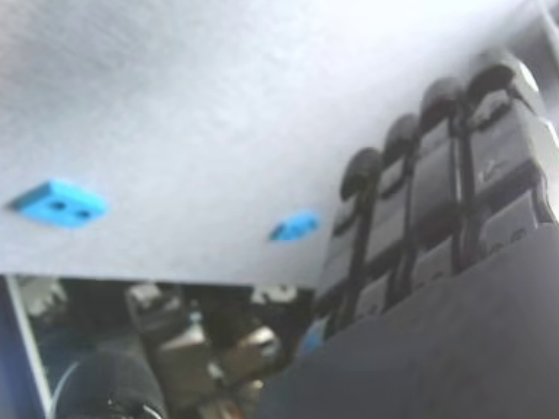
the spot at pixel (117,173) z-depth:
29.9 cm
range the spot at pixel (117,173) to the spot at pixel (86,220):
4.0 cm
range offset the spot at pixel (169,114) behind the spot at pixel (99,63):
4.7 cm
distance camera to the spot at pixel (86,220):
31.6 cm
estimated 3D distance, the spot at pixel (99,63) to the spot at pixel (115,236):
17.4 cm
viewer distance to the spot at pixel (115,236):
36.8 cm
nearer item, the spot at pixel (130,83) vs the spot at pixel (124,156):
the spot at pixel (130,83)
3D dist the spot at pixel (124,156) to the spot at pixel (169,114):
3.9 cm
